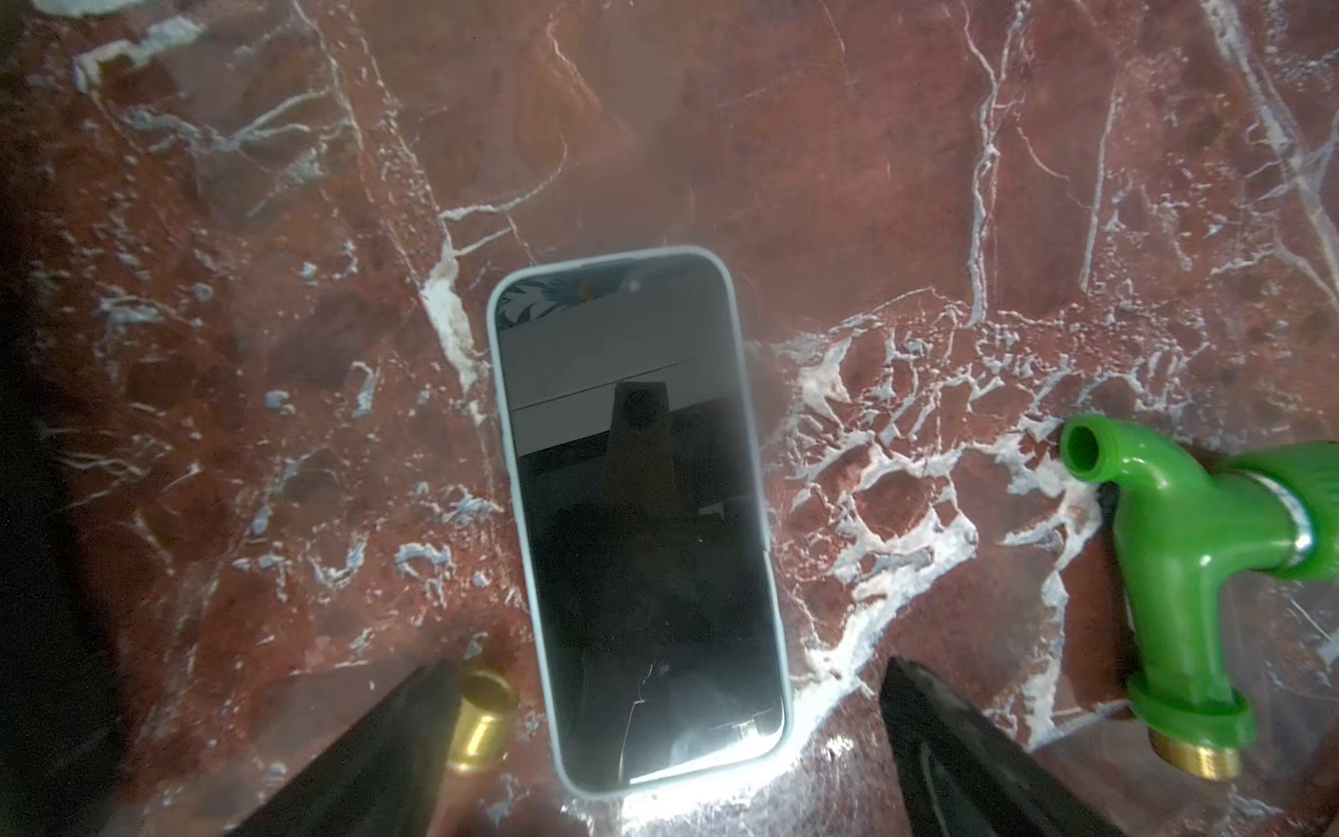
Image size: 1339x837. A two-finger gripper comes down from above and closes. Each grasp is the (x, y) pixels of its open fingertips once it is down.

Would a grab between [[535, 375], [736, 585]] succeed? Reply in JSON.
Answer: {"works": false, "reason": "too_narrow"}

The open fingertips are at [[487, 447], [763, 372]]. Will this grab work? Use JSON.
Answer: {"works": true}

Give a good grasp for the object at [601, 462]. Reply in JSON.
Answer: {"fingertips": [[499, 550], [780, 498]]}

